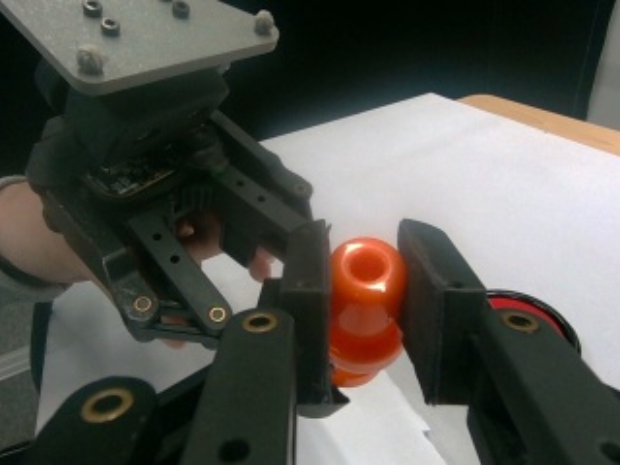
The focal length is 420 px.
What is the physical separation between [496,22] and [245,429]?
45.65 inches

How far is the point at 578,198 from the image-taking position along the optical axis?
334 millimetres

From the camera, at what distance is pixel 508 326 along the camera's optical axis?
66mm

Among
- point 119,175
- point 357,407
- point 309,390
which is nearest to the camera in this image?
point 309,390

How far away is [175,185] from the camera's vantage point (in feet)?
0.491

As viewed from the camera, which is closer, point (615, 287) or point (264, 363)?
point (264, 363)

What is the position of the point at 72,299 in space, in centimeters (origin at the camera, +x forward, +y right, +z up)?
(31.6, -17.4, -4.9)

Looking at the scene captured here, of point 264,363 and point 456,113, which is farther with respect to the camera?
point 456,113

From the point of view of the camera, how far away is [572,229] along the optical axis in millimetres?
302

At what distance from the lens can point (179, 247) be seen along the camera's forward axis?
0.449 feet

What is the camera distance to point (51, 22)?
9.7 cm

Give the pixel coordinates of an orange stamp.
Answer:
(363, 291)

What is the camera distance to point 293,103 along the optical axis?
2.331ft

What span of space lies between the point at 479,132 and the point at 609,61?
133.7 centimetres

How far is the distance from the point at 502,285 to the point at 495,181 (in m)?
0.143

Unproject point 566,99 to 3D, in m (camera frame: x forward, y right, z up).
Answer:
(1.205, 0.759, 0.392)

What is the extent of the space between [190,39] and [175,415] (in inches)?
3.55

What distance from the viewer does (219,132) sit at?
0.165m
